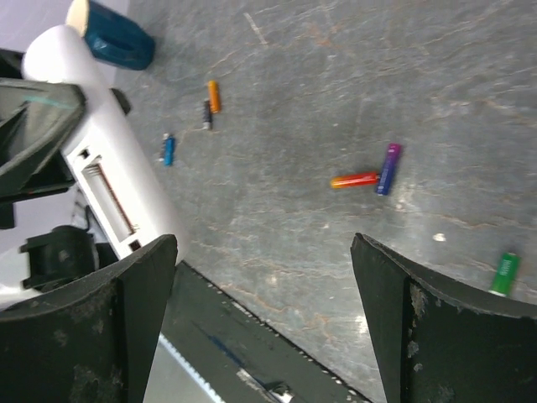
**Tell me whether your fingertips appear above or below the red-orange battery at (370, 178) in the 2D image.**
In the 2D image, the fingertips are below the red-orange battery at (370, 178).

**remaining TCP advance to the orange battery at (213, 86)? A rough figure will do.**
The orange battery at (213, 86) is 12 in ahead.

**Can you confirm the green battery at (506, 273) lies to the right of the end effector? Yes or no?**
yes

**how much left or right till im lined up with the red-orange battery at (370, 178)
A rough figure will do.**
Roughly 4 in to the right.

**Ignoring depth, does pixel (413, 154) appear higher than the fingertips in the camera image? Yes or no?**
Yes.

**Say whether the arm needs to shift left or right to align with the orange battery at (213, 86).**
That's left.

